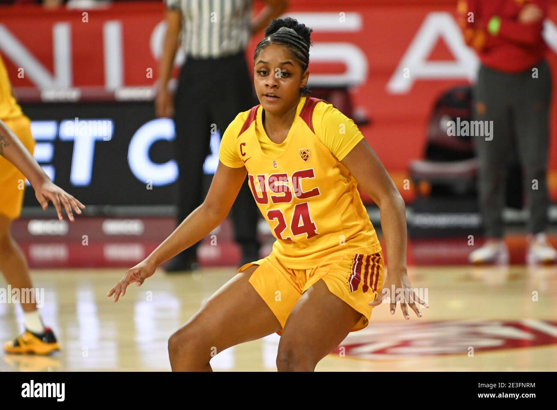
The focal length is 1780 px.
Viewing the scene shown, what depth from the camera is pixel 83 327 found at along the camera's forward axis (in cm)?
1037

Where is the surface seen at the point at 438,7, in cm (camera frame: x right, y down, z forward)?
(166, -204, 1844)

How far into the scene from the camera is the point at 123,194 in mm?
16953

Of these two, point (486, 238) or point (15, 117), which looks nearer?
point (15, 117)

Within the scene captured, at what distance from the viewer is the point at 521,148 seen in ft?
46.7

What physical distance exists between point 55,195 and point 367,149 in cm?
114

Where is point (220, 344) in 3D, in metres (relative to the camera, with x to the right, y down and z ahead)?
(-0.21, 0.51, 6.51)

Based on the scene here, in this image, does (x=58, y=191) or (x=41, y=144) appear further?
(x=41, y=144)

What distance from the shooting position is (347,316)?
6410 mm

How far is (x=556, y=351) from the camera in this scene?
344 inches

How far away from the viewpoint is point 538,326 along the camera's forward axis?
9.93m

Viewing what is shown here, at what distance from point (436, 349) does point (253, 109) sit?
232 cm

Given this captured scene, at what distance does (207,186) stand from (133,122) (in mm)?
1403

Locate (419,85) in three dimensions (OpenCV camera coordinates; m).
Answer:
(1.46, -1.23, 18.48)

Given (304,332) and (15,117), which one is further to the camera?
(15,117)

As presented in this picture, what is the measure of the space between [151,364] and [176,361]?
83.2 inches

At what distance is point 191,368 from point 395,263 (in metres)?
0.83

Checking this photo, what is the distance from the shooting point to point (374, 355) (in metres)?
8.77

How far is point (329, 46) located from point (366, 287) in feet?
40.5

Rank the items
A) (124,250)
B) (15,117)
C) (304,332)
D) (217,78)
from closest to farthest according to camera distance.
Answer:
(304,332), (15,117), (217,78), (124,250)

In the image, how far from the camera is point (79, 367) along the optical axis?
27.6 feet

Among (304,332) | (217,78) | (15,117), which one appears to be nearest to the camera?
(304,332)

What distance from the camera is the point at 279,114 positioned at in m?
6.80
